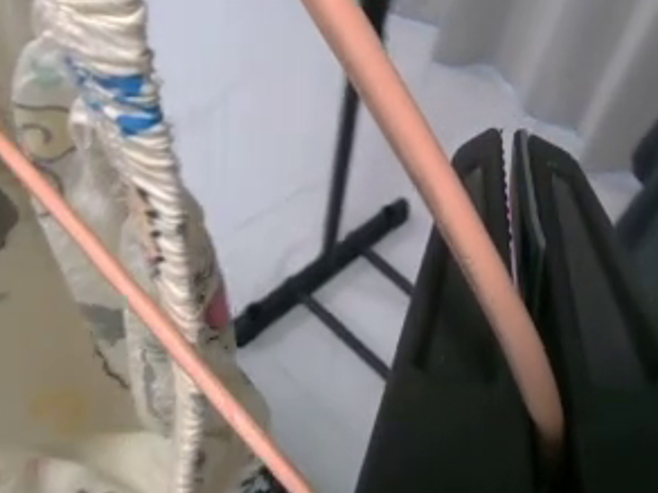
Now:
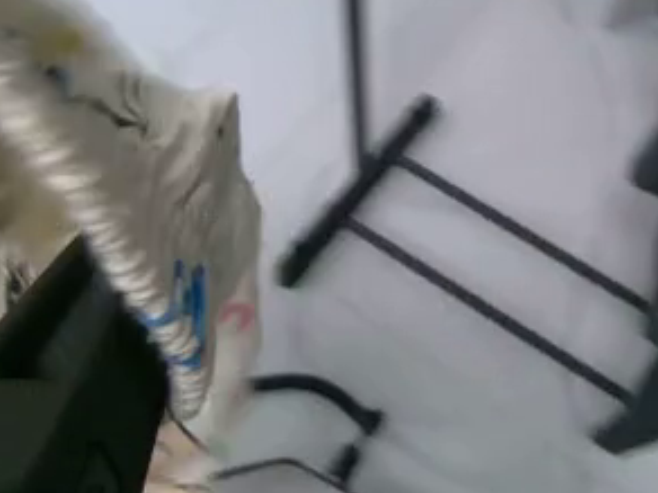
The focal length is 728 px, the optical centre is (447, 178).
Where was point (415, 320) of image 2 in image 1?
[349, 401]
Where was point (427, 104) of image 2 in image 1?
[402, 208]
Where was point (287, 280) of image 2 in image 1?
[240, 340]
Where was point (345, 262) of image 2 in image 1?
[295, 334]
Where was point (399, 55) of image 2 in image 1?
[385, 160]
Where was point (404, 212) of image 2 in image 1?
[359, 299]
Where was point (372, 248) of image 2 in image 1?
[323, 326]
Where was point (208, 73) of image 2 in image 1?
[208, 141]
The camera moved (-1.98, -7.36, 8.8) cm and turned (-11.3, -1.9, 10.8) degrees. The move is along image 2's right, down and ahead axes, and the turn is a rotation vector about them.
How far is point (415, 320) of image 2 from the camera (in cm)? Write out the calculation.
Same point in image 1: (349, 401)
Lens distortion: small
Without the rotation = (349, 401) rotated by (11.3, 1.9, -10.8) degrees = (405, 263)
Shift in y = 263 - 320 = -57 px
Pixels from centre = 263 - 178 = 85 px
Depth = (focal length · move down - pixels from centre · move ahead) / shift = (728 · (-7.36) - 85 · 8.8) / (-57) = (-5358.08 - 748) / (-57) = -6106.08 / (-57) = 107.1 cm
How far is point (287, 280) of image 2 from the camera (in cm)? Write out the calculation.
Same point in image 1: (240, 340)
Lens distortion: small
Without the rotation = (240, 340) rotated by (11.3, 1.9, -10.8) degrees = (291, 226)
Shift in y = 226 - 280 = -54 px
Pixels from centre = 226 - 178 = 48 px
Depth = (focal length · move down - pixels from centre · move ahead) / shift = (728 · (-7.36) - 48 · 8.8) / (-54) = (-5358.08 - 422.4) / (-54) = -5780.48 / (-54) = 107.0 cm
